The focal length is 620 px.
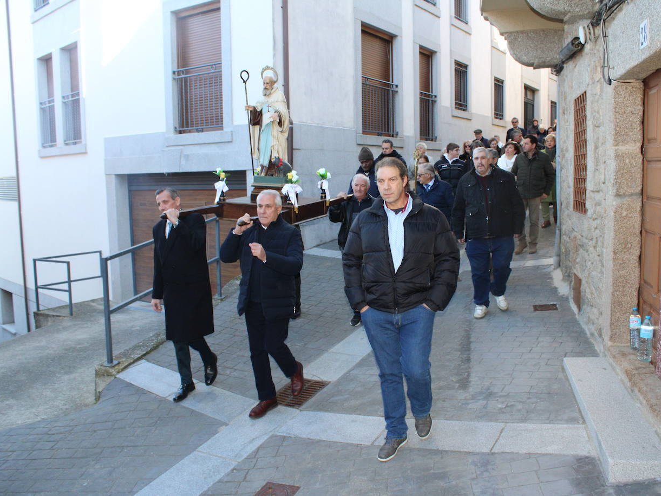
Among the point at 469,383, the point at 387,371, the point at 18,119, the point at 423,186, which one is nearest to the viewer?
the point at 387,371

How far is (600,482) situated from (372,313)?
155cm

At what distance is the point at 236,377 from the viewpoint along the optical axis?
6.01 metres

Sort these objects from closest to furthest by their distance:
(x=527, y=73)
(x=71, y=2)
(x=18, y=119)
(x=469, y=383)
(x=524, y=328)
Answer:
(x=469, y=383) → (x=524, y=328) → (x=71, y=2) → (x=18, y=119) → (x=527, y=73)

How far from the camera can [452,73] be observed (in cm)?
1744

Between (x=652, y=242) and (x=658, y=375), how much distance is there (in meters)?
0.97

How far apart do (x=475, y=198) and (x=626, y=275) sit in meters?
2.04

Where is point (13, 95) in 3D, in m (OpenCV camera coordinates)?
(-8.92, -4.31, 17.77)

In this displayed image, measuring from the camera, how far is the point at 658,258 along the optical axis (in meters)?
4.31

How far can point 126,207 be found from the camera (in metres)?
14.6

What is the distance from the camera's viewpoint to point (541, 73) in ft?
82.8

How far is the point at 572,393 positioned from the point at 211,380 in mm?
3147

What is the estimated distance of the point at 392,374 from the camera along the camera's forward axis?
3879 millimetres

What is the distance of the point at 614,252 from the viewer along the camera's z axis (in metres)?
4.75

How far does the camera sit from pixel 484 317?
6604 mm

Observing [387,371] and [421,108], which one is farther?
[421,108]

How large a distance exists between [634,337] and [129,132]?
38.6ft

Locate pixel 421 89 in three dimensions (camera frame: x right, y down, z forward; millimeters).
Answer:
(2372, -4129, 16200)

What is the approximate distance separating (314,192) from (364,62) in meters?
3.62

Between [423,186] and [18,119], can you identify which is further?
[18,119]

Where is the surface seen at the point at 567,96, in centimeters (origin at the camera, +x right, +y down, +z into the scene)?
(281, -180, 732)

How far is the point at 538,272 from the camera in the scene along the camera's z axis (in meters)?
8.45
